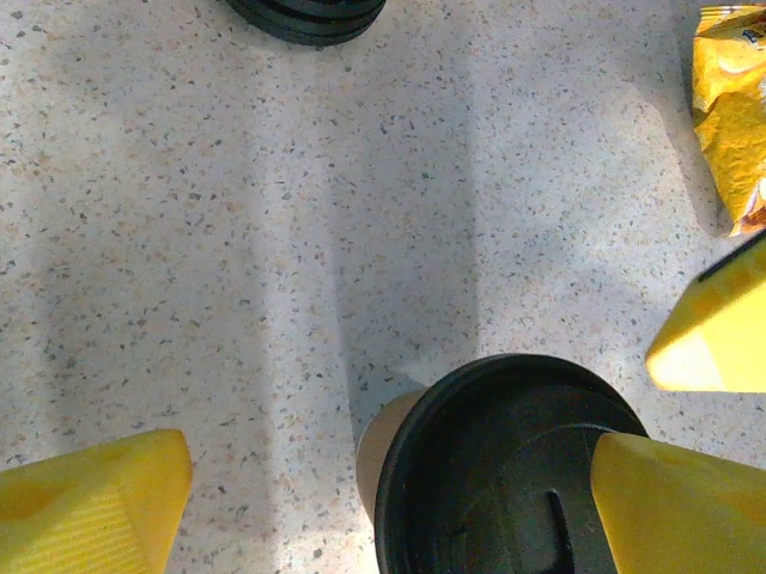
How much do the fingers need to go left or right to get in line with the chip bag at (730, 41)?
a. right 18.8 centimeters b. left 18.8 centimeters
a
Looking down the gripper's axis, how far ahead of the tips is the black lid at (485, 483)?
0.9 centimeters
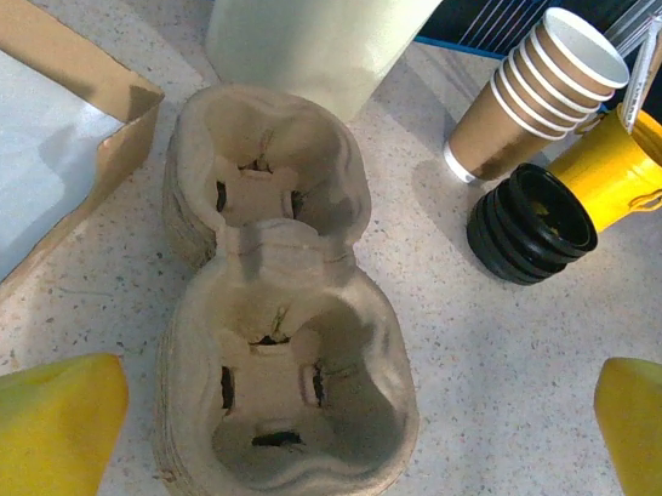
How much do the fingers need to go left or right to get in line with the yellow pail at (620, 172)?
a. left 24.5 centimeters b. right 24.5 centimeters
b
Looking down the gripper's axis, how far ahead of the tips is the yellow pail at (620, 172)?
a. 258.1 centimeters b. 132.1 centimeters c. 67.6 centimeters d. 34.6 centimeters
d
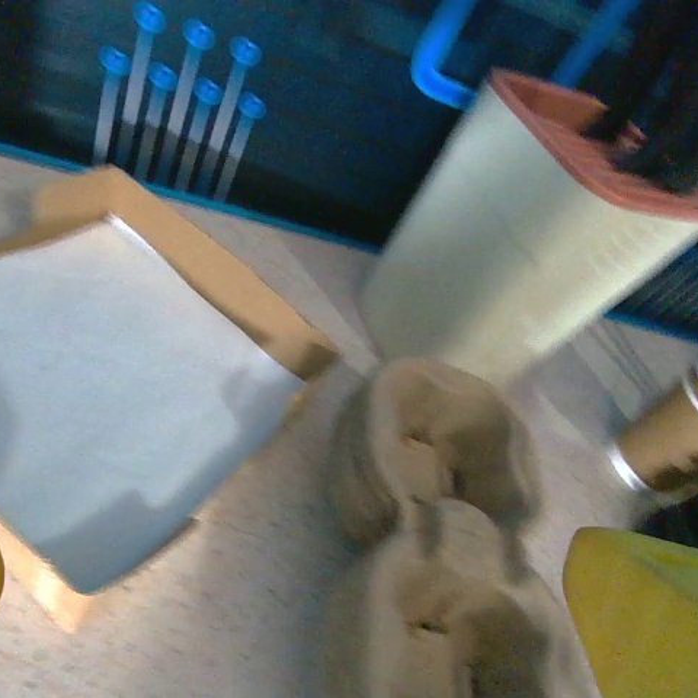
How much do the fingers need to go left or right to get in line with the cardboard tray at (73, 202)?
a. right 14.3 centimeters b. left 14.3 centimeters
b
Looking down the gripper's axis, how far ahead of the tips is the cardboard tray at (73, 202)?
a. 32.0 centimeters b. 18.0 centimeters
a
